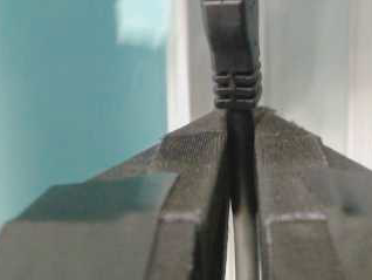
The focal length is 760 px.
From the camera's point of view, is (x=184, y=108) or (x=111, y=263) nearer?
(x=111, y=263)

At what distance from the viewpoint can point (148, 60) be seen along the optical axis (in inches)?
7.89

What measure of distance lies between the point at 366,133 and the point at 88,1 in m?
0.078

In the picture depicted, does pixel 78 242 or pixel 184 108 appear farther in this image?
pixel 184 108

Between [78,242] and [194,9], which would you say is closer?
[78,242]

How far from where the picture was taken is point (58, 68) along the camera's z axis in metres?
0.198

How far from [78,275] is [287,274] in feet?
0.062

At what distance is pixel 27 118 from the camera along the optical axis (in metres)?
0.201

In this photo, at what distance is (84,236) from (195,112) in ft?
0.397

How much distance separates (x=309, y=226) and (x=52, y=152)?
0.440ft

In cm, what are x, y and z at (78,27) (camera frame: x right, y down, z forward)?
(-2.7, -2.9, 19.6)

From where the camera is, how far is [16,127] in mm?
201

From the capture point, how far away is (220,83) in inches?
5.65

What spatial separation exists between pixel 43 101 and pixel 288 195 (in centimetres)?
12.1

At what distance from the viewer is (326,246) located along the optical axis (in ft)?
0.244

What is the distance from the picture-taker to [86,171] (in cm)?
20.7

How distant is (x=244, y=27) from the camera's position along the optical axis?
0.136m

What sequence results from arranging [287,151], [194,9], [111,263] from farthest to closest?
[194,9] > [287,151] > [111,263]

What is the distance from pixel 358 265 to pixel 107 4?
0.452 feet

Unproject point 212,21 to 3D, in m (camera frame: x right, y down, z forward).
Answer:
(0.005, -0.022, 0.138)

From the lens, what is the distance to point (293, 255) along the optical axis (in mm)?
74

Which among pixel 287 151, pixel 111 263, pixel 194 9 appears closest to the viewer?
pixel 111 263

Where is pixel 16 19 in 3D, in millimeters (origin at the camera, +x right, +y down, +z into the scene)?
(-42, -30, 193)
